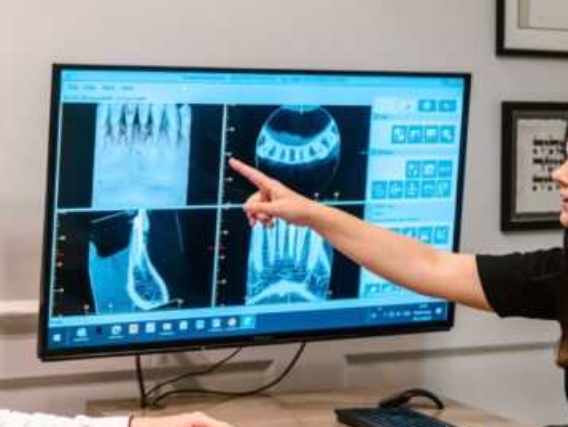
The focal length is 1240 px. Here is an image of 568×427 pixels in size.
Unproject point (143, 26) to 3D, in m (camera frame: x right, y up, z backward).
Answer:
(-0.30, 0.40, -2.65)

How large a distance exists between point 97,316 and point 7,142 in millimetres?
434

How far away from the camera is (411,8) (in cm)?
292

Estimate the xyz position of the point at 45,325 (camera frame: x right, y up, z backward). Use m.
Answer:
(-0.45, -0.21, -2.34)

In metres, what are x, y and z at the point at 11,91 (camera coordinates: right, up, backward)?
(-0.56, 0.25, -2.55)

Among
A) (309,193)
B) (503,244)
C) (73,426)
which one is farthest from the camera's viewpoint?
(503,244)

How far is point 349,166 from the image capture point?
2555mm

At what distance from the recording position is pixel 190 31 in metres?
2.69

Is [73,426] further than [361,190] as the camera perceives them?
No

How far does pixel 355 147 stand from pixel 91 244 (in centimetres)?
58

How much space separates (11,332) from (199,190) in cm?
50

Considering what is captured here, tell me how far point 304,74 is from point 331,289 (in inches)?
17.8

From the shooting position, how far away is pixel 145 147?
237 cm

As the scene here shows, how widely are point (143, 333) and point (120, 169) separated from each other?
13.0 inches

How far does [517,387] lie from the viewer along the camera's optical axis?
3067 millimetres

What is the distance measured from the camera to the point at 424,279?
8.03 ft

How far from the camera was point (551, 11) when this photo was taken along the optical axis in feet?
10.1

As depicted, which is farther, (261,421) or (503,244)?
(503,244)

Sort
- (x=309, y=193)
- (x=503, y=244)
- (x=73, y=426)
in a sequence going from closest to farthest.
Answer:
(x=73, y=426), (x=309, y=193), (x=503, y=244)

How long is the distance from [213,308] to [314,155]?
1.21 ft

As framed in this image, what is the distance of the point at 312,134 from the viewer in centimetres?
251

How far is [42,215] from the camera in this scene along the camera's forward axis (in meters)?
2.58

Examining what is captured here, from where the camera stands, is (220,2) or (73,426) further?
(220,2)
